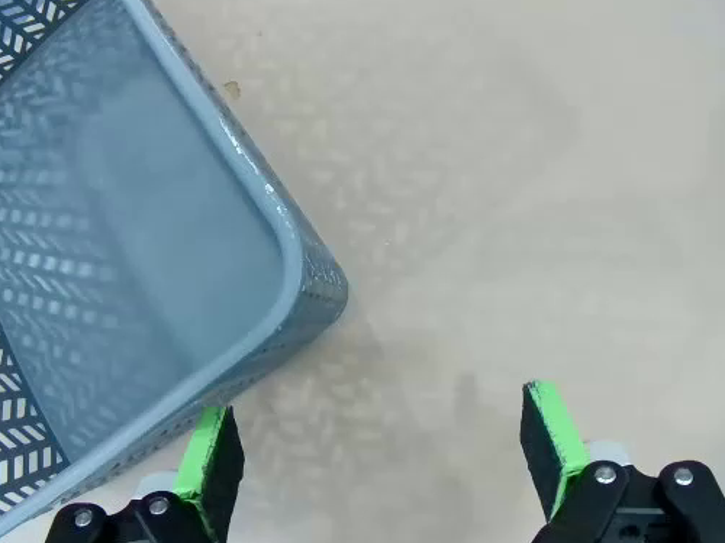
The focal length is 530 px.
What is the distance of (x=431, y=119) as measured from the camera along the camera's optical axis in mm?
255

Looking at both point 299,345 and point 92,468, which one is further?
point 299,345

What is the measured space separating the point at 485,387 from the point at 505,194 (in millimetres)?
92

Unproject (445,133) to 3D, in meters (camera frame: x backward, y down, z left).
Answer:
(-0.253, -0.068, -0.042)

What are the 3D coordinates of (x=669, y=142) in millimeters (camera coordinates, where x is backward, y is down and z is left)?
(-234, -65, -159)

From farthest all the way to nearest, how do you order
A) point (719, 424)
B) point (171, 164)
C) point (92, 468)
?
point (171, 164) → point (719, 424) → point (92, 468)

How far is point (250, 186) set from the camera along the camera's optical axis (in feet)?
0.433

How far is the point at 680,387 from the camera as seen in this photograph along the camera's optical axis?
0.223 meters

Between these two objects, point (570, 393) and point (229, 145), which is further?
point (570, 393)

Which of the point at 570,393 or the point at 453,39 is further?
the point at 453,39

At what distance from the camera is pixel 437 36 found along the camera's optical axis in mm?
258

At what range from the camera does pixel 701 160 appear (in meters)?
0.230

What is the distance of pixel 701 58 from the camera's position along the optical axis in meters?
0.234

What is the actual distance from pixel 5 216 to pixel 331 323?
232mm

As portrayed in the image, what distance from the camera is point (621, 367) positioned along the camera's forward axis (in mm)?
230

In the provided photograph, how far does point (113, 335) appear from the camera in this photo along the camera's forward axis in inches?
10.59

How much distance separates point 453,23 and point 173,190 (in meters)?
0.177

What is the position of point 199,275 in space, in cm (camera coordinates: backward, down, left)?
(-26.4, 0.3, 8.5)

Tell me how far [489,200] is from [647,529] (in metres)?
0.183

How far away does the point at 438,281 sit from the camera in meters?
0.247

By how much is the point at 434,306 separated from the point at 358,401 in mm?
58

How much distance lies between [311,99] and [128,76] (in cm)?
12.1

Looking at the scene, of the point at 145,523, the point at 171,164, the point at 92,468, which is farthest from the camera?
the point at 171,164
